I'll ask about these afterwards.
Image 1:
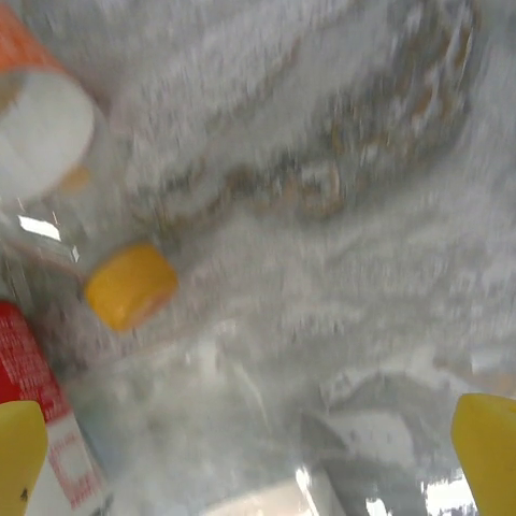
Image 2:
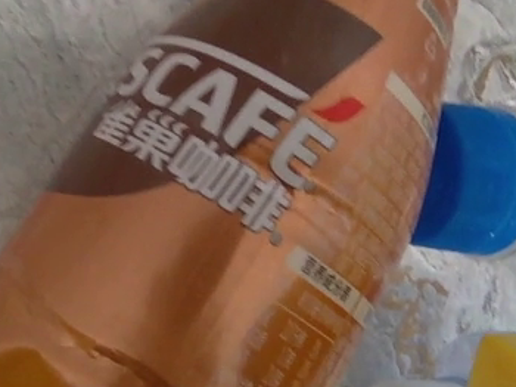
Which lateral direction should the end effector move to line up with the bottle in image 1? left
